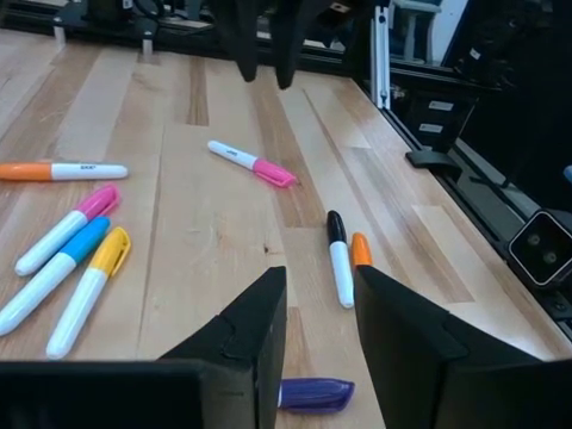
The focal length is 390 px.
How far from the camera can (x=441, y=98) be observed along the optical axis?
656mm

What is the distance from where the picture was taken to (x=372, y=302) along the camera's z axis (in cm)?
8.9

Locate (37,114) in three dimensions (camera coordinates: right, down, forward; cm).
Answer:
(-22.4, -9.0, 34.7)

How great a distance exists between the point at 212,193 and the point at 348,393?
0.596ft

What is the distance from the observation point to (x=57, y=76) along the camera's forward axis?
0.412 metres

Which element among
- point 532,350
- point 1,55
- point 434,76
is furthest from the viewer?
point 434,76

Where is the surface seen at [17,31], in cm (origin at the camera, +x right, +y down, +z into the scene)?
(-34.3, -23.3, 49.1)

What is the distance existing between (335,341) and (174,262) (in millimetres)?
109

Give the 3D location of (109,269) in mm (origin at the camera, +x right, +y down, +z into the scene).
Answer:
(-101, 32, 219)

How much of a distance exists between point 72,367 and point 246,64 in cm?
27.2

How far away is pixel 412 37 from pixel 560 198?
119.8 cm

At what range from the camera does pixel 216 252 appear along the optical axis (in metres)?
0.257

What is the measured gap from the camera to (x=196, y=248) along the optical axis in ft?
0.841

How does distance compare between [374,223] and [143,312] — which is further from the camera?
[374,223]

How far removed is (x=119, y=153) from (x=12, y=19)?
329 mm

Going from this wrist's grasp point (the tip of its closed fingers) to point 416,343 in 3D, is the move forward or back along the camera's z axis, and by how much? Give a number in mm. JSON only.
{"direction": "back", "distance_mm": 42}

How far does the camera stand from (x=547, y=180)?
6.878 feet

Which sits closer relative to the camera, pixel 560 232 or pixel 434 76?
pixel 560 232

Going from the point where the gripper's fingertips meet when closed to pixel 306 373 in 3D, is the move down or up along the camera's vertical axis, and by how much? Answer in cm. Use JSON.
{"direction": "down", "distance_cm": 6.3}

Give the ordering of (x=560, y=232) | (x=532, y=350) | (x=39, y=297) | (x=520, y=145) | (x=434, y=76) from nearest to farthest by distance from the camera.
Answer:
(x=39, y=297) → (x=532, y=350) → (x=560, y=232) → (x=434, y=76) → (x=520, y=145)

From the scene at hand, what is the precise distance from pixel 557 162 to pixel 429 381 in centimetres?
245.4

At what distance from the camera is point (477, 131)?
2.622m

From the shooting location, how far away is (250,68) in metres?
0.278

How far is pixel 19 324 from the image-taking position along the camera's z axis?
0.190 metres

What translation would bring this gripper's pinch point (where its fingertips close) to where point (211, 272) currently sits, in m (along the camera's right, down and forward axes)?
(-0.058, 0.016, 0.134)

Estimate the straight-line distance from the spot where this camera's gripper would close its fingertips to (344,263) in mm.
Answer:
153

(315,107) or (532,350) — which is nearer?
(532,350)
